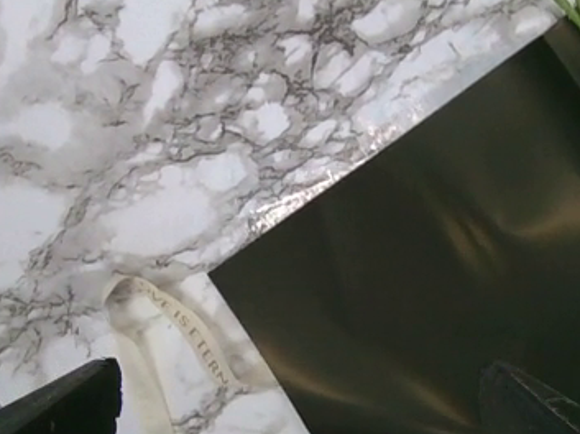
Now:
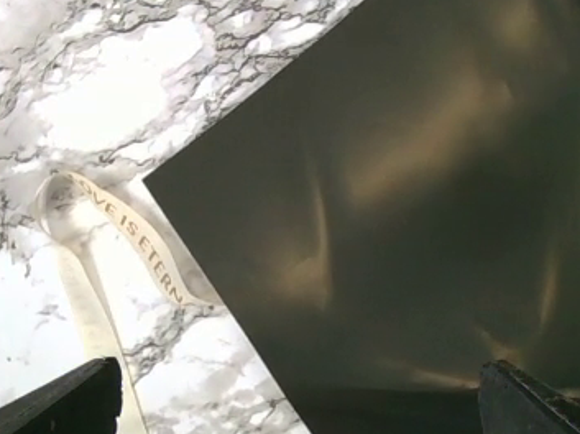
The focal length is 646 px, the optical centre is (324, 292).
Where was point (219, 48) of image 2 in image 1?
[261, 177]
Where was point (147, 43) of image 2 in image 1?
[200, 171]
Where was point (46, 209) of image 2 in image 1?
[108, 302]
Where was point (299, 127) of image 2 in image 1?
[329, 246]
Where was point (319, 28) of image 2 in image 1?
[345, 165]
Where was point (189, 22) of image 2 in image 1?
[237, 156]
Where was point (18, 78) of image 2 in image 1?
[87, 194]
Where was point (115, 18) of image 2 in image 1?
[174, 151]
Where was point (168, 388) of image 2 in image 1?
out of view
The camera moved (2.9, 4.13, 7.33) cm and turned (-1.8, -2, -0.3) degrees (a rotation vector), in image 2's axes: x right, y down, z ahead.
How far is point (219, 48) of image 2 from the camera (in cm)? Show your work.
Match in image 1: (261, 177)
Lens distortion: small
Corrected for the turn = (261, 177) rotated by (1.8, 2, 0.3) degrees = (284, 156)
Parallax in y = 156 - 48 = 108 px
Pixels from centre = 156 - 292 = -136 px
Depth = (focal length * move down - pixels from centre * move ahead) / parallax = (646 * 4.13 - (-136) * 7.33) / 108 = (2667.98 - (-996.88)) / 108 = 3664.86 / 108 = 33.9 cm
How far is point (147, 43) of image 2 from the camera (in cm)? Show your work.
Match in image 1: (200, 171)
Lens distortion: small
Corrected for the turn = (200, 171) rotated by (1.8, 2, 0.3) degrees = (223, 150)
Parallax in y = 150 - 43 = 107 px
Pixels from centre = 150 - 292 = -142 px
Depth = (focal length * move down - pixels from centre * move ahead) / parallax = (646 * 4.13 - (-142) * 7.33) / 107 = (2667.98 - (-1040.86)) / 107 = 3708.84 / 107 = 34.7 cm
